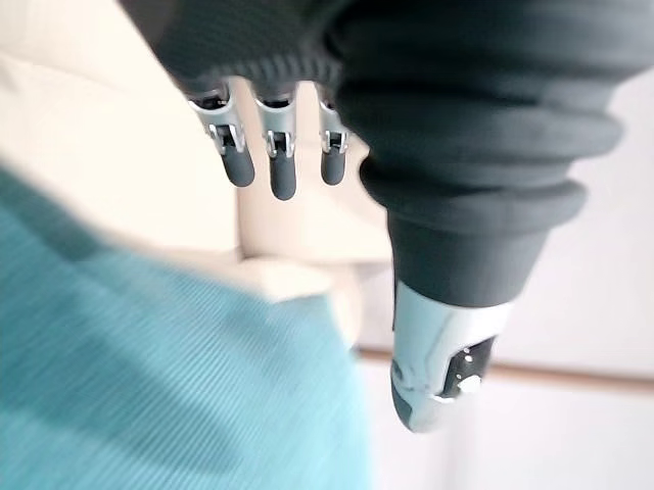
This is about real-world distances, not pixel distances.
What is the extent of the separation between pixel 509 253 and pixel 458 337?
23 mm

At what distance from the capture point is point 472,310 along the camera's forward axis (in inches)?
2.74

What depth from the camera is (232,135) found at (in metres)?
0.142

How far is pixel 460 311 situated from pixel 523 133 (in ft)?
0.124

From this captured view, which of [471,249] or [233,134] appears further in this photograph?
[233,134]

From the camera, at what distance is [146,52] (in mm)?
327

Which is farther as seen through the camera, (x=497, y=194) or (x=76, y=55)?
(x=76, y=55)

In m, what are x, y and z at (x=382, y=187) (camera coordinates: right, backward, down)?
(0.010, -0.065, -0.014)

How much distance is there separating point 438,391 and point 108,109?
0.356 m

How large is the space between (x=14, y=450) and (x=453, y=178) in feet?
0.533

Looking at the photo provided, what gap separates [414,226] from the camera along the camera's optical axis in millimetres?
66

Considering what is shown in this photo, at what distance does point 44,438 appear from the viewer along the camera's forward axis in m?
0.111

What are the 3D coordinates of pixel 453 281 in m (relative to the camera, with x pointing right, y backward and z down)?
(0.025, -0.066, 0.006)

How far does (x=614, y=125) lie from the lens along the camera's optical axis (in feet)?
0.203

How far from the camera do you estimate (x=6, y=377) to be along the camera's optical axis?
11.2 centimetres

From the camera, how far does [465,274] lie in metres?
0.066

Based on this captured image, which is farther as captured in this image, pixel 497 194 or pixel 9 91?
pixel 9 91

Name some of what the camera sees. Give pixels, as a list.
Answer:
- blue cushion (154, 388)
